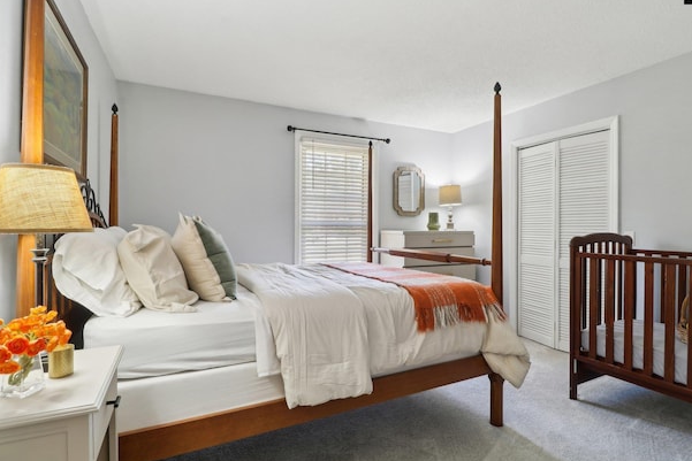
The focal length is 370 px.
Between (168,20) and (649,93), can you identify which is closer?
(168,20)

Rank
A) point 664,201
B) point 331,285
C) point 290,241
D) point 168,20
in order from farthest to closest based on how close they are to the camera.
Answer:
1. point 290,241
2. point 664,201
3. point 168,20
4. point 331,285

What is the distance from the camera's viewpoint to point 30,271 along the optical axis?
1.25 metres

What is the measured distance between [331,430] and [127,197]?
102 inches

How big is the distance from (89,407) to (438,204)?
14.0ft

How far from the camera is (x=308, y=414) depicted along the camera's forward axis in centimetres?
164

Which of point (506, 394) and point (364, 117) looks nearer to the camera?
point (506, 394)

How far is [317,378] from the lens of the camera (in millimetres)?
1580

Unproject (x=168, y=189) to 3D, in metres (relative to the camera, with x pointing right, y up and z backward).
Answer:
(-1.60, 0.37, -3.40)

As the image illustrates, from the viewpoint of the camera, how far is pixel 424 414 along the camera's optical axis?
7.39 ft

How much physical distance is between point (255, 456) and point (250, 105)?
9.95 ft

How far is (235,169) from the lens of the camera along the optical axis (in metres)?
3.64

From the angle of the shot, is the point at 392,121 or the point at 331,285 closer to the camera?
the point at 331,285

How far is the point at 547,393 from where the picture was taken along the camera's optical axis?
252 centimetres

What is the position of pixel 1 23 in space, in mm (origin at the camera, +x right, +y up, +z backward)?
(-1112, 670, -1226)

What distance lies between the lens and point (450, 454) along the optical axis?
1.83m

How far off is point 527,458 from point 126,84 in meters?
3.90

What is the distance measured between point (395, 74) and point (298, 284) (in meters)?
1.97

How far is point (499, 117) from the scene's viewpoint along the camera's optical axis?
2073 millimetres

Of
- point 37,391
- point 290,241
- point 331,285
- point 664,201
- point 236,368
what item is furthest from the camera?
point 290,241

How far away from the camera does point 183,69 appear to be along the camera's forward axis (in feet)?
9.77

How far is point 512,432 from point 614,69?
2.75 m

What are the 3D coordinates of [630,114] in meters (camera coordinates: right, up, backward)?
(2.25, 0.92, -2.94)
